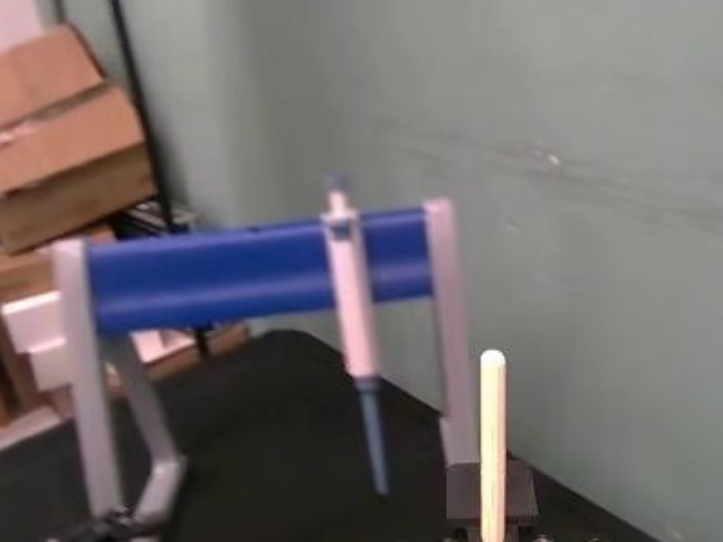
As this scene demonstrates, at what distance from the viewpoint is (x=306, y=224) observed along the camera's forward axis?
549 mm

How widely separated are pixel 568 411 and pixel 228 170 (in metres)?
0.970

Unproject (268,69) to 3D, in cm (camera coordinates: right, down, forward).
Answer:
(-17.3, -38.0, 134.6)

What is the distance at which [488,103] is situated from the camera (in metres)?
0.913

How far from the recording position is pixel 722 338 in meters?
0.756

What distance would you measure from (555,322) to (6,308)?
131.9cm

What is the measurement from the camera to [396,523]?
0.627m

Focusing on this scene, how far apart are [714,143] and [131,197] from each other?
1547 mm

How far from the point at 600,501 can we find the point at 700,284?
0.426m

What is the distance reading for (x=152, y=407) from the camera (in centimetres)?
68.2

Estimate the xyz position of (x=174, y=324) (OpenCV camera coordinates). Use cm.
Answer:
(-13.9, 3.9, 56.1)

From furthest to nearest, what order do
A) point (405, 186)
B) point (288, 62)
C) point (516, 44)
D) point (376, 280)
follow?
point (288, 62) → point (405, 186) → point (516, 44) → point (376, 280)

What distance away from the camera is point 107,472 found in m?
0.569

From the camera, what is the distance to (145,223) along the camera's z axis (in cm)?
181.8

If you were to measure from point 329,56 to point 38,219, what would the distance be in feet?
3.211

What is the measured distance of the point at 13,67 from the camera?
1.693m

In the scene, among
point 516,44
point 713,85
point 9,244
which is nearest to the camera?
point 713,85

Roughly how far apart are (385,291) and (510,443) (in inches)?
27.55

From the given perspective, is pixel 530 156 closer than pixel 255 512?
No

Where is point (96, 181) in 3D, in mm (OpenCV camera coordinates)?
(-650, -225, 1835)

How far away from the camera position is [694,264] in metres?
0.749

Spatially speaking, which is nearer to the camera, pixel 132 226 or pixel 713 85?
pixel 713 85

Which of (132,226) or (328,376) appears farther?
(132,226)
